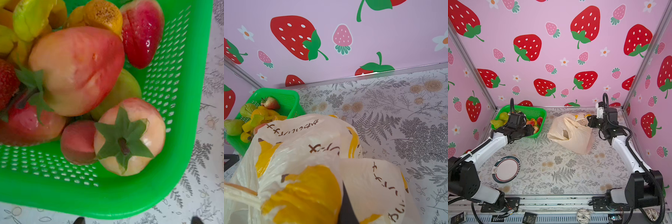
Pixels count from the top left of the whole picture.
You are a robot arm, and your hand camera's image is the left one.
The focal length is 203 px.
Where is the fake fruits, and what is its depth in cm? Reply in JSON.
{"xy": [76, 71], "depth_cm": 13.4}
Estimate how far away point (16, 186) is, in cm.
13.0
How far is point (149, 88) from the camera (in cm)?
23.9
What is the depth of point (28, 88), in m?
0.153
